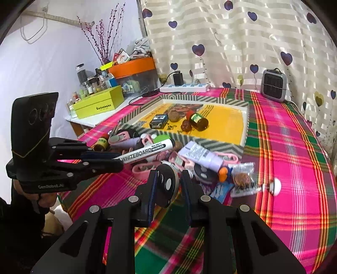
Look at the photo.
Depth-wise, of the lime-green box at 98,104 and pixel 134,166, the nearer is pixel 134,166.
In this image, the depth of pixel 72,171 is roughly 11.3 cm.
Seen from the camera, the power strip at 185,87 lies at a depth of 59.0 cm.
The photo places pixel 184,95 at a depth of 43.6 cm.
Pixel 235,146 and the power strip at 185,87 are 48.4 cm apart.
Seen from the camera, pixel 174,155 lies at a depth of 21.7 cm.
